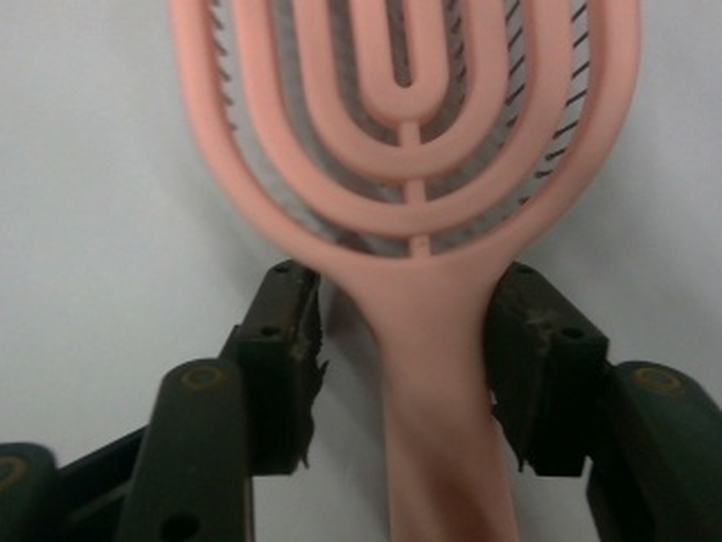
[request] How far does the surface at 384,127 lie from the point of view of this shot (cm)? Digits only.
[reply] 7.5
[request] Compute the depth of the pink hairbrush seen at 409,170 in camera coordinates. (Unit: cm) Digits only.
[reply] 7.2
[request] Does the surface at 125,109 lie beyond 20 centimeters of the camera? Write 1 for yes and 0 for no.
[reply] 0
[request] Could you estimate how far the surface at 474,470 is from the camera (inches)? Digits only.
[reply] 3.2
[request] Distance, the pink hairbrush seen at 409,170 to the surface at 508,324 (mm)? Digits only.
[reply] 27
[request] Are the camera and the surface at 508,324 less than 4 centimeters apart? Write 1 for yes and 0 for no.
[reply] 0
